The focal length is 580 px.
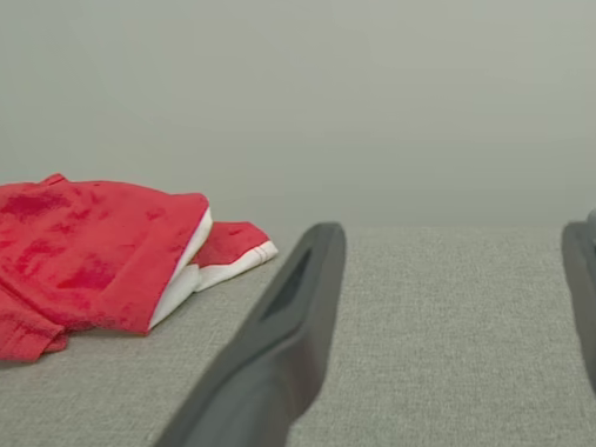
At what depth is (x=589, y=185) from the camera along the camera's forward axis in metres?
0.70

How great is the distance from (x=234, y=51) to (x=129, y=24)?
0.13 m

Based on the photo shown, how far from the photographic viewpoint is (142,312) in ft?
1.20

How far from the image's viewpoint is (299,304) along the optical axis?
8.7 cm

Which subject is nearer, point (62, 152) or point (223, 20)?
point (223, 20)

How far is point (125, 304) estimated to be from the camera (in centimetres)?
36.7

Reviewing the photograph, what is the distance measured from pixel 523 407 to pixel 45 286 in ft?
1.02

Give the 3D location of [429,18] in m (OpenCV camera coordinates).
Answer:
(0.157, -0.252, 0.674)

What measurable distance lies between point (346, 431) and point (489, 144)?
546mm

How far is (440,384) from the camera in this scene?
281mm

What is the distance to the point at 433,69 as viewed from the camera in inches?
27.48

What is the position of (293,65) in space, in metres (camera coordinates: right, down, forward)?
(-0.002, -0.199, 0.741)

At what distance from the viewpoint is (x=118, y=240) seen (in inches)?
16.01

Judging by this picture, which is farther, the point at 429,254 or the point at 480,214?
the point at 480,214

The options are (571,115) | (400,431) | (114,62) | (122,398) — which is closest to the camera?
(400,431)

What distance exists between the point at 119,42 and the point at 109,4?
0.147 feet

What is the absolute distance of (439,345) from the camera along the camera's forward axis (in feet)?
1.02

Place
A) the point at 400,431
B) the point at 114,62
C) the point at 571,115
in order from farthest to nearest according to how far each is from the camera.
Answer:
the point at 114,62 > the point at 571,115 > the point at 400,431

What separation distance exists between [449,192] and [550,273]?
40.3 cm

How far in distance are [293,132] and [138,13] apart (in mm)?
225

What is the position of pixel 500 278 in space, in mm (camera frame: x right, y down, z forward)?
(137, 37, 368)

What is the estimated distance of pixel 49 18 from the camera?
78.9 cm
